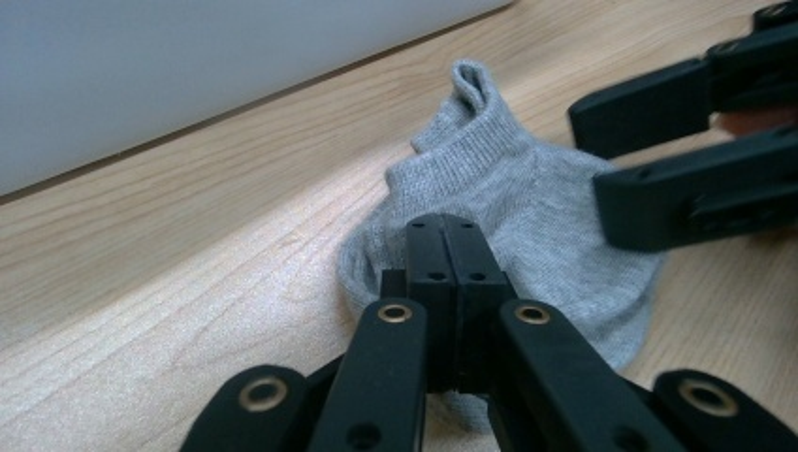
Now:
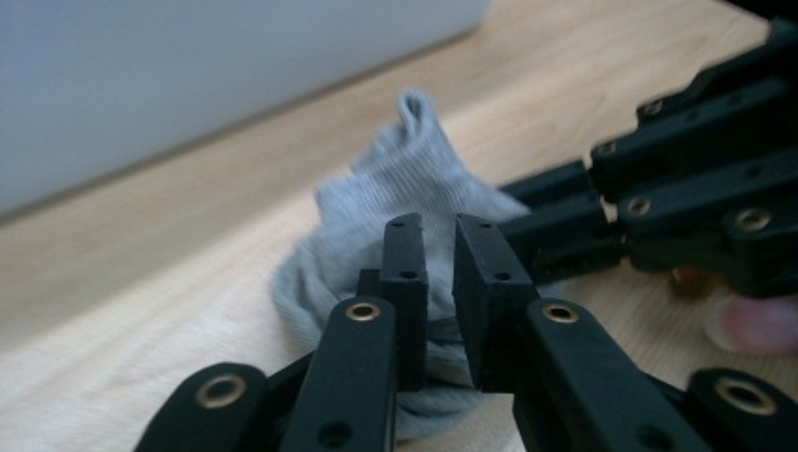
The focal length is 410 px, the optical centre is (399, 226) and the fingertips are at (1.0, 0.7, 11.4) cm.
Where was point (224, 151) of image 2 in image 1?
[267, 117]
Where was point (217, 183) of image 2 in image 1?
[263, 152]
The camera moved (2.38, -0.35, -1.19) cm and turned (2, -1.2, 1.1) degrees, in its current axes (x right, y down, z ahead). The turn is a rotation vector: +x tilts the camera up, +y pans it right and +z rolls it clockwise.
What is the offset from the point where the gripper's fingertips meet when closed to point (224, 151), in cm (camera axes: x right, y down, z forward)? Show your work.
Match in image 1: (267, 117)
Lens distortion: small
With the camera's turn undone = (267, 117) rotated by (-2, 1.2, -1.1) degrees = (276, 135)
Disparity in x = 276 - 224 = 52 px
Pixels from centre = 276 - 399 = -123 px
Depth = (focal length * move right - pixels from centre * move ahead) / disparity = (410 * 2.38 - (-123) * (-1.19)) / 52 = (975.8 - 146.37) / 52 = 829.43 / 52 = 16.0 cm
Right of the camera = (x - centre x) * depth / focal length = (224 - 399) * 16.0 / 410 = -6.8 cm
Down from the camera = (y - centre y) * depth / focal length = (151 - 226) * 16.0 / 410 = -2.9 cm
From the fingertips = (right, down, depth) - fingertips = (-6.8, -2.9, 16.0) - (1.0, 0.7, 11.4) = (-7.8, -3.6, 4.6) cm
Would the fingertips close on that exact spot? no
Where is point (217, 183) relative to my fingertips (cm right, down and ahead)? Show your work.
Match in image 1: (263, 152)
Lens distortion: small
With the camera's turn undone = (263, 152) rotated by (-2, 1.2, -1.1) degrees = (272, 170)
Disparity in x = 272 - 217 = 55 px
Pixels from centre = 272 - 399 = -127 px
Depth = (focal length * move right - pixels from centre * move ahead) / disparity = (410 * 2.38 - (-127) * (-1.19)) / 55 = (975.8 - 151.13) / 55 = 824.67 / 55 = 15.0 cm
Right of the camera = (x - centre x) * depth / focal length = (217 - 399) * 15.0 / 410 = -6.7 cm
Down from the camera = (y - centre y) * depth / focal length = (183 - 226) * 15.0 / 410 = -1.6 cm
From the fingertips = (right, down, depth) - fingertips = (-6.7, -1.6, 15.0) - (1.0, 0.7, 11.4) = (-7.7, -2.3, 3.6) cm
Would the fingertips close on that exact spot? no
